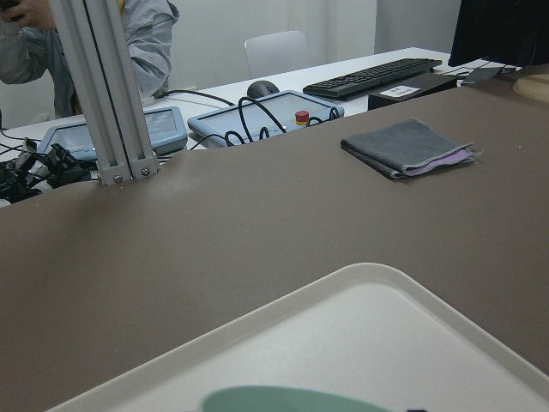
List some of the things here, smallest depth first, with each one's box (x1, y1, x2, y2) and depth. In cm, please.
- white plastic tray: [51, 264, 549, 412]; 27.2 cm
- gray folded cloth: [341, 118, 474, 179]; 49.8 cm
- black monitor: [449, 0, 549, 67]; 85.0 cm
- black box: [368, 73, 457, 110]; 88.8 cm
- black keyboard: [303, 58, 442, 100]; 104.5 cm
- black computer mouse: [247, 80, 280, 99]; 109.1 cm
- white chair: [244, 31, 309, 78]; 176.7 cm

